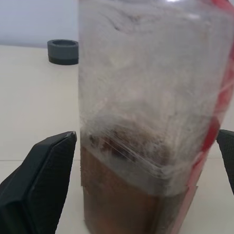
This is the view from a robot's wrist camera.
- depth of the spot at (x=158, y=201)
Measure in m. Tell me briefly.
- 0.083 m from the camera.
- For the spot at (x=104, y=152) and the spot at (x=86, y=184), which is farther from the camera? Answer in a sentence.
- It would be the spot at (x=86, y=184).
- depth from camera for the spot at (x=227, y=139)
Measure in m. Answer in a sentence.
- It's 0.087 m away.
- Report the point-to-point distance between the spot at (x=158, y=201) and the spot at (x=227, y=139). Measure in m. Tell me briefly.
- Approximately 0.040 m.
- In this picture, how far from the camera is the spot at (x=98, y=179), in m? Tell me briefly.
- Around 0.104 m.
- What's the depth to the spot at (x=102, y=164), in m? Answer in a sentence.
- The spot at (x=102, y=164) sits about 0.099 m away.
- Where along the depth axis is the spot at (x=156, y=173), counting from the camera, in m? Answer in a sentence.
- It's about 0.078 m away.
